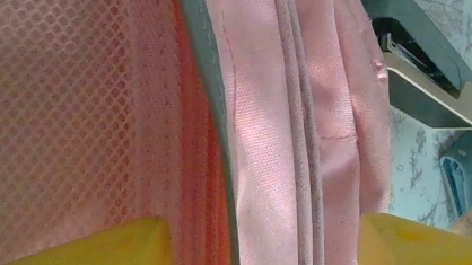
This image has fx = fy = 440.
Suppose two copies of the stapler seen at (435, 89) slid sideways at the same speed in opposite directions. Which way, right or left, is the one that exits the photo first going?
right

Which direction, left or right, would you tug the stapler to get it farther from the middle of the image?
right

